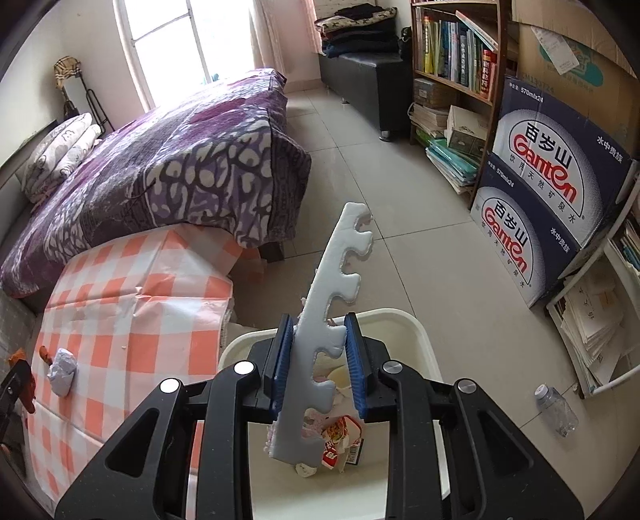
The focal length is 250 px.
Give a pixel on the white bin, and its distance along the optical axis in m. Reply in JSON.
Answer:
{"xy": [404, 320], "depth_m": 0.250}

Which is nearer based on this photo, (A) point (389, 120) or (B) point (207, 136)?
(B) point (207, 136)

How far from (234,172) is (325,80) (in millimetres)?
1956

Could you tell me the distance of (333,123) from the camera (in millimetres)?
1234

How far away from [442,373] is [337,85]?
5.715ft

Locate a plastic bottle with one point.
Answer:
[558, 408]

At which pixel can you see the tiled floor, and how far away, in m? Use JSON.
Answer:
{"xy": [420, 248], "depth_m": 0.633}

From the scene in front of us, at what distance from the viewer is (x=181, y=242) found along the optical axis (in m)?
0.394

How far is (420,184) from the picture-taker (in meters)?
0.807

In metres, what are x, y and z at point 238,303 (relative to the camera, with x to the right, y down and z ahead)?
(-0.207, 0.106, 0.594)

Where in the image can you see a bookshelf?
(452, 52)

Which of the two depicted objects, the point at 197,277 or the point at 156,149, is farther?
the point at 156,149

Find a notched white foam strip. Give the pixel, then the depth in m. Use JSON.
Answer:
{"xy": [312, 320], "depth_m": 0.113}

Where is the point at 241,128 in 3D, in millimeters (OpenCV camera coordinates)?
(-160, -270, 431)

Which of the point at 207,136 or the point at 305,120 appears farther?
the point at 305,120

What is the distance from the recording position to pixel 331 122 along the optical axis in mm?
1251

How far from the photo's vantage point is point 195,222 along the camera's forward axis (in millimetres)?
455

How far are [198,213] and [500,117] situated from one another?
745 millimetres

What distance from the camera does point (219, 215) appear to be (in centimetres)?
44.2

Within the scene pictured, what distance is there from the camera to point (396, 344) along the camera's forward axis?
28.3 cm

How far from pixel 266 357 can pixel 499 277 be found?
0.678 m

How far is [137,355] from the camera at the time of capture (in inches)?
9.77
